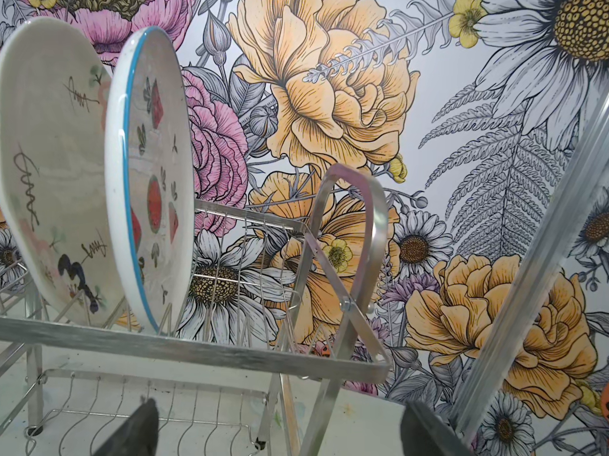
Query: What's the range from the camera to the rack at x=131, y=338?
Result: about 13.7 centimeters
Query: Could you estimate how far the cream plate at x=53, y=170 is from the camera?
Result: about 19.4 centimeters
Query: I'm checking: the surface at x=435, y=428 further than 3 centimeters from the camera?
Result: yes
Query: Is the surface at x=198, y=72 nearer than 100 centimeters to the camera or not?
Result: yes
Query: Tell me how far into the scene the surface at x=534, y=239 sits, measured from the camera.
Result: about 59.9 centimeters
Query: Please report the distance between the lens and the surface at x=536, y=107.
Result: about 55.5 centimeters
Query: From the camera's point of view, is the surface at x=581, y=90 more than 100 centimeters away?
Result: no
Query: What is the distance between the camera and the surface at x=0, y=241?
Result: about 62.5 centimeters
